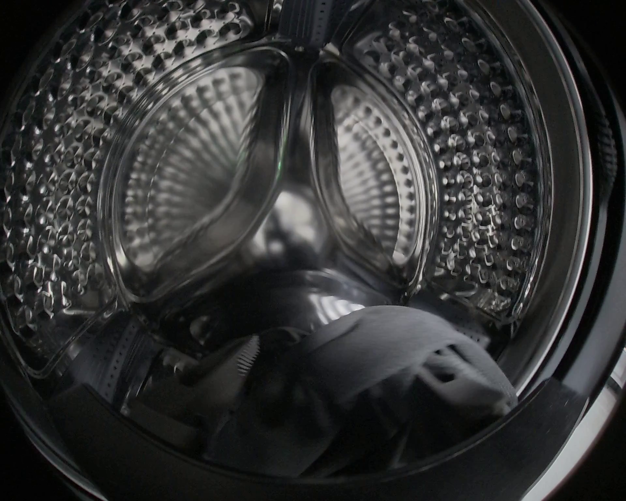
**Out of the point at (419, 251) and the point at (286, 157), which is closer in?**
the point at (286, 157)

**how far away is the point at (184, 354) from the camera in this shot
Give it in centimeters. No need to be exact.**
19 cm

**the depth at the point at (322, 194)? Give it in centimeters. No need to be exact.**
17 cm

